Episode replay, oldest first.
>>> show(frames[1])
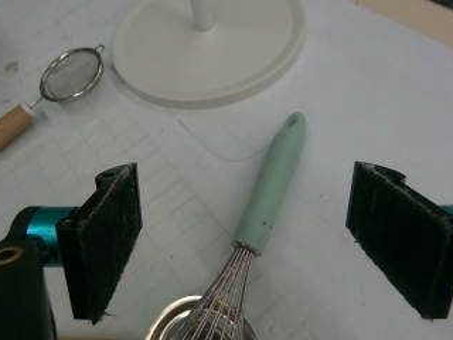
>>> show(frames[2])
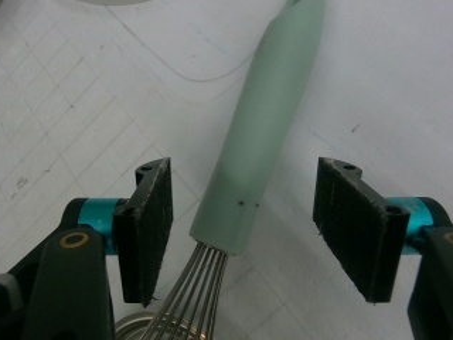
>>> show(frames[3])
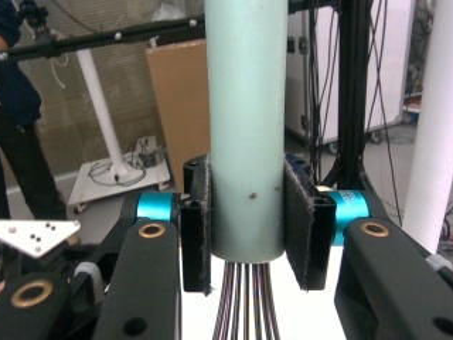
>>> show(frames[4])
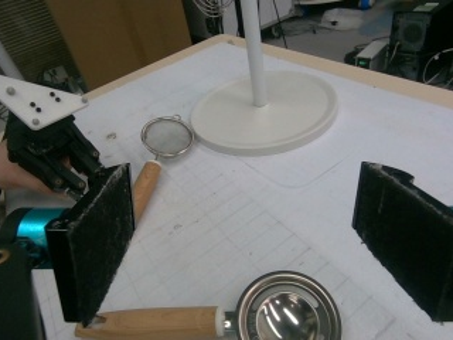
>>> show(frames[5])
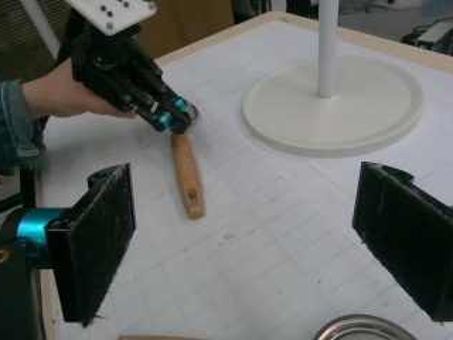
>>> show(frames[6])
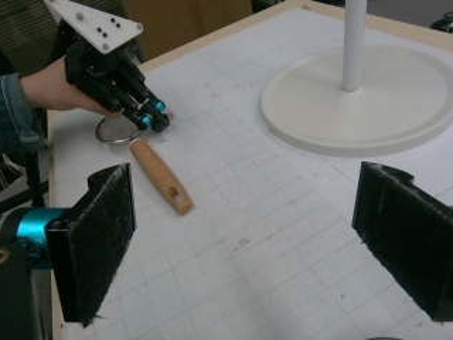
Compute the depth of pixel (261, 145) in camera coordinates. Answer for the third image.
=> 8.9cm or so.
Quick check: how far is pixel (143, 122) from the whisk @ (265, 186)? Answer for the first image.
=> Just about 14.0cm.
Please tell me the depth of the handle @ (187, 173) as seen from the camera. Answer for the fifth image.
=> Maybe 31.6cm.
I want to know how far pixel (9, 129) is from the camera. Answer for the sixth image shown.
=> I'd say 37.1cm.
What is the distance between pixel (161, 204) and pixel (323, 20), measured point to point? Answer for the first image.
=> It comes to 25.1cm.
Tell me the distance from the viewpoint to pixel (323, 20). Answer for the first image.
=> The depth is 32.3cm.
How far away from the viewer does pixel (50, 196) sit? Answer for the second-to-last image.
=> Looks like 36.7cm.
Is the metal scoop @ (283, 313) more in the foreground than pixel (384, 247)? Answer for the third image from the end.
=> no
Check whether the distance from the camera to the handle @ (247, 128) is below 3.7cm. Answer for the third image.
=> no
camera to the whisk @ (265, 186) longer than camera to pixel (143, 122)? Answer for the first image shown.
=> no
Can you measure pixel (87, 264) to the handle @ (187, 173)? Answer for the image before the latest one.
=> Approximately 24.9cm.
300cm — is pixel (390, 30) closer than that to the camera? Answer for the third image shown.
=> yes
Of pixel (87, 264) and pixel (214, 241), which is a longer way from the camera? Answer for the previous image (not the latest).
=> It would be pixel (214, 241).
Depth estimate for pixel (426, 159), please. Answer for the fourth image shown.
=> It's 32.2cm away.
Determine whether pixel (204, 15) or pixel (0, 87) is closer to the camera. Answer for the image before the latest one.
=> Pixel (0, 87).
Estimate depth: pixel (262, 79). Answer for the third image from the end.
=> About 41.4cm from the camera.
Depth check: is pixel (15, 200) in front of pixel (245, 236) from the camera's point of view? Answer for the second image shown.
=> no
